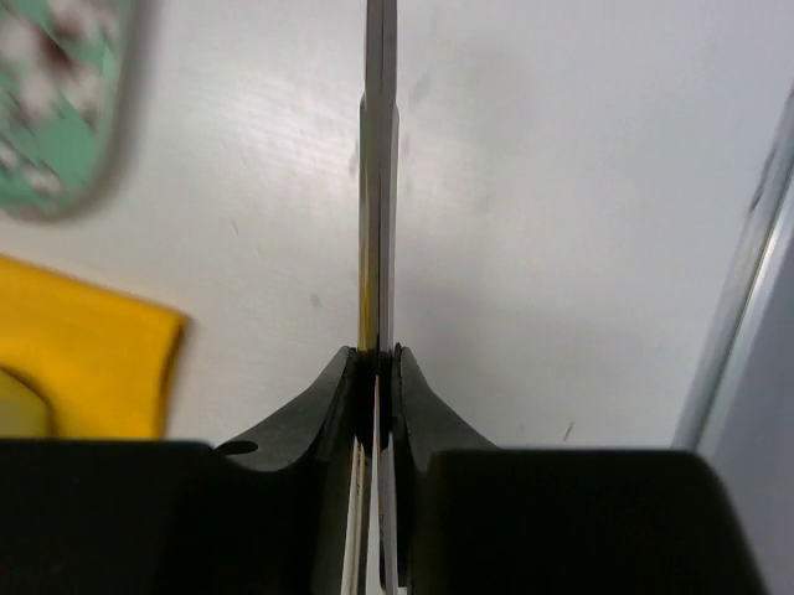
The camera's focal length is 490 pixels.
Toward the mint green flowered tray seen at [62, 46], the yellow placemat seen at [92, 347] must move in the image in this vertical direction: up.
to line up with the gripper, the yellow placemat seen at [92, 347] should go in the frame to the right.
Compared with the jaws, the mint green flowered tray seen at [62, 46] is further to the left in the image.
